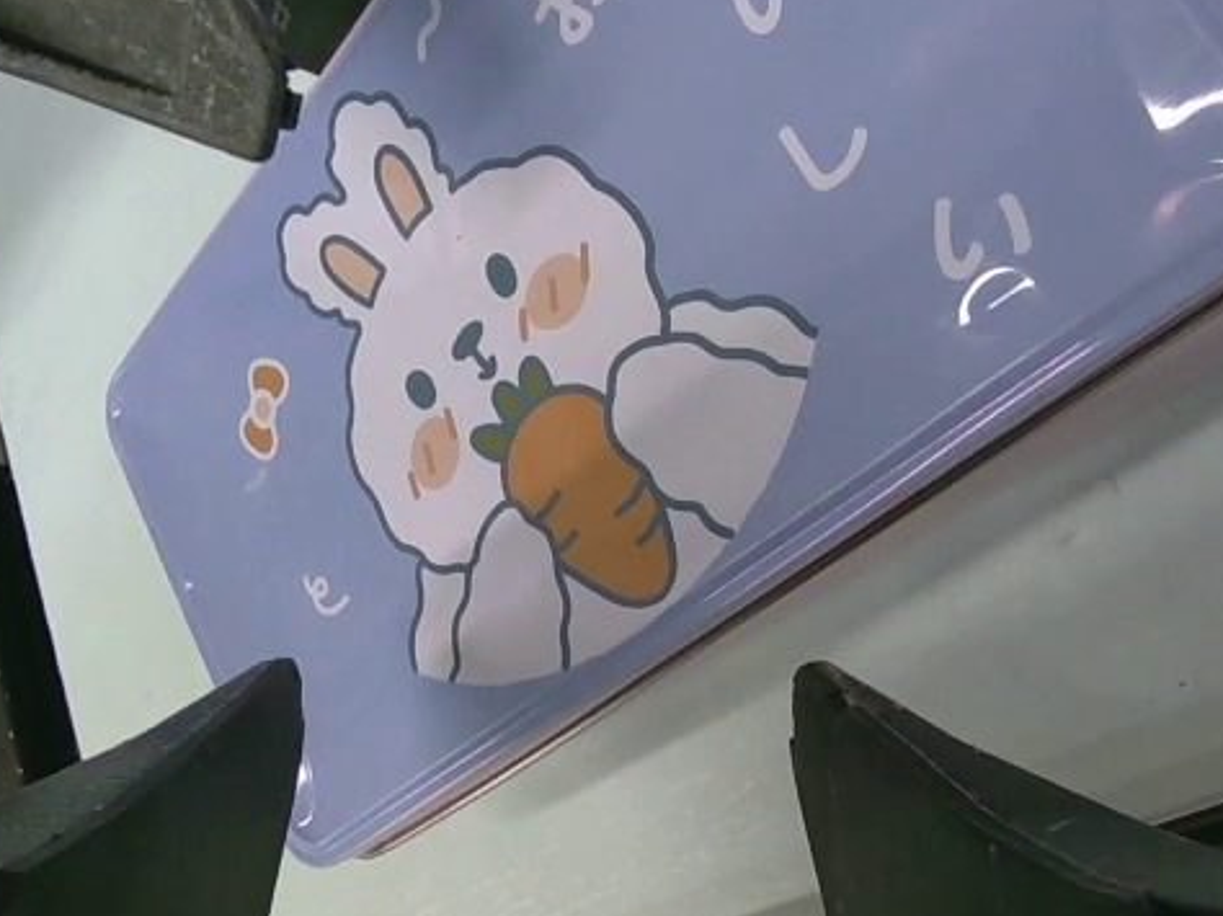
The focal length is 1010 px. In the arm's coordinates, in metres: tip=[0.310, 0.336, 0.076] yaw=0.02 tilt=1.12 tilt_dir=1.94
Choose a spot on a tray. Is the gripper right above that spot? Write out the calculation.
Tray: pixel (646, 259)
Going straight down, the gripper lands at: (579, 683)
Offset right in the image: about 0.016 m
Offset up in the image: about 0.063 m
Image right, in the arm's axes = (cos(yaw), sin(yaw)) = (cos(0.02), sin(0.02)) = (1.000, 0.020)
Image up, in the arm's axes = (-sin(yaw), cos(yaw)) = (-0.020, 1.000)
Move = offset right * image right + offset up * image up = 0.016 * (1.000, 0.020) + 0.063 * (-0.020, 1.000) = (0.015, 0.063) m
New position = tip + move = (0.310, 0.336) + (0.015, 0.063) = (0.325, 0.399) m
Distance to move = sqrt(0.015^2 + 0.063^2) = 0.065 m
Lined up (within 0.02 m)? 0.065 >= 0.02, so no
